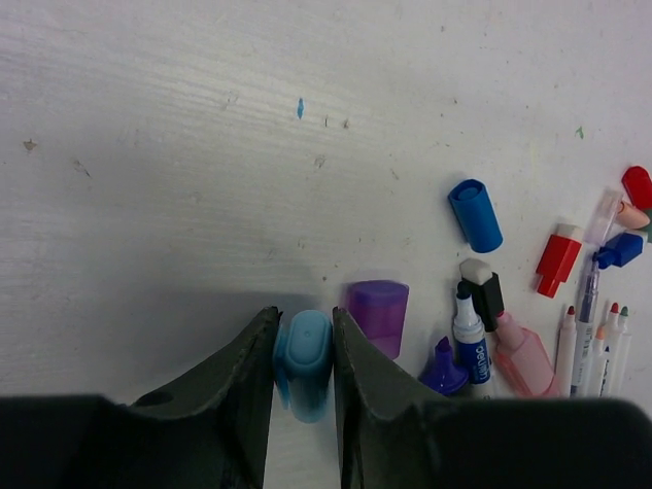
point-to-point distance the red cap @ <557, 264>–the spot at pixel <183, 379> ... 0.20 meters
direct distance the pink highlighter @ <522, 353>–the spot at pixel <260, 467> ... 0.17 meters
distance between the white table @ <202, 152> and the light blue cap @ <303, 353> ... 0.07 meters
